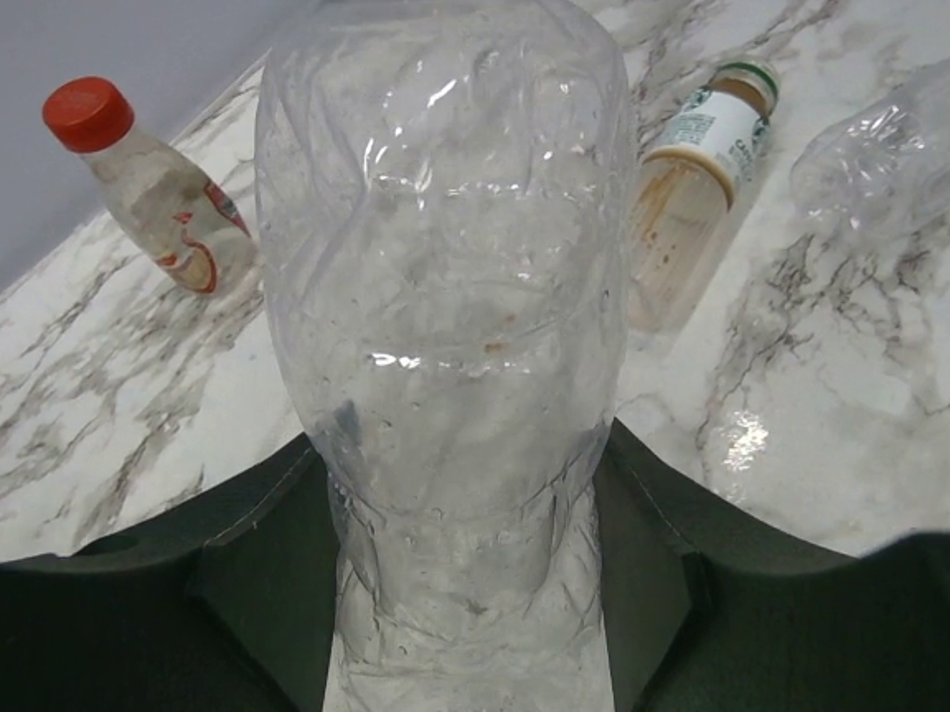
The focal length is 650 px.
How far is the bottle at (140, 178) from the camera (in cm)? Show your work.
Physical size ≈ 15.0 cm
Edges: (54, 92), (240, 279)
Size in the image = √((240 - 54)² + (279 - 92)²) = 264 px
Depth = focal length · physical size / size in the image = 650 · 15.0 / 264 = 36.9 cm
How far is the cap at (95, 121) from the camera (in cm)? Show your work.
Physical size ≈ 3.9 cm
Edges: (61, 87), (115, 141)
Size in the image = √((115 - 61)² + (141 - 87)²) = 76 px
Depth = focal length · physical size / size in the image = 650 · 3.9 / 76 = 33.4 cm
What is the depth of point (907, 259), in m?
0.322
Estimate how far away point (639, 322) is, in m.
0.337
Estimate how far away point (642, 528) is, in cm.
9.1
